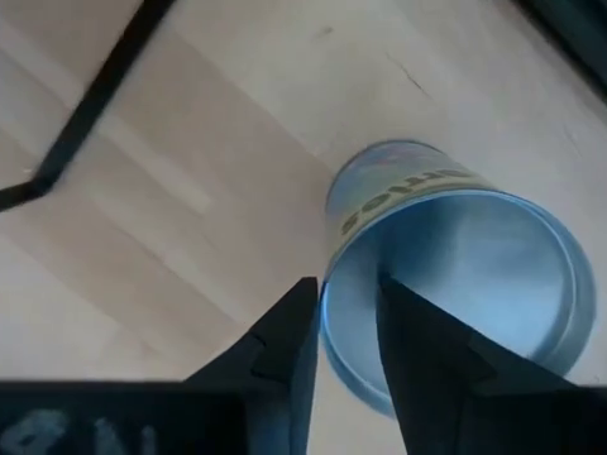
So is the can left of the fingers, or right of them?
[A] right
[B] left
[A]
